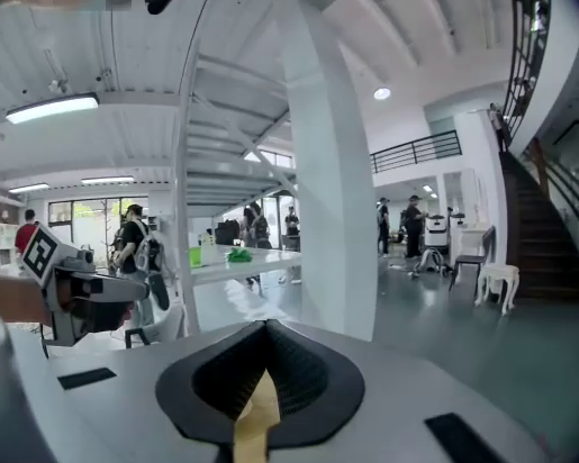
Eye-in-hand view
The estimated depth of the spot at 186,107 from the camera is 44.5 centimeters.
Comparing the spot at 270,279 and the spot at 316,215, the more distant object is the spot at 270,279.
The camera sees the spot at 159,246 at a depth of 160.5 centimeters.
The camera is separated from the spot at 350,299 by 57.1 centimeters.
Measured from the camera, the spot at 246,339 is 8.4 centimeters away.
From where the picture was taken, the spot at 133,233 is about 136.7 centimeters away.
